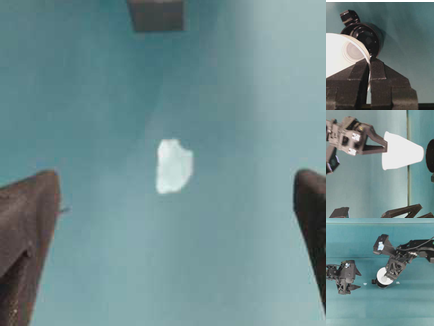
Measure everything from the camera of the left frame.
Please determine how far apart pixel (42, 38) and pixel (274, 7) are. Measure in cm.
8.1 centimetres.

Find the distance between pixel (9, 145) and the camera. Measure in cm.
24.4 centimetres.

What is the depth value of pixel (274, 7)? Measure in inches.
9.7 inches.

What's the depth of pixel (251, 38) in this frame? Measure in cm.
24.6 centimetres.

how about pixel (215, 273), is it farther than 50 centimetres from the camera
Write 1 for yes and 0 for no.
0

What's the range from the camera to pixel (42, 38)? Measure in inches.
9.7 inches.

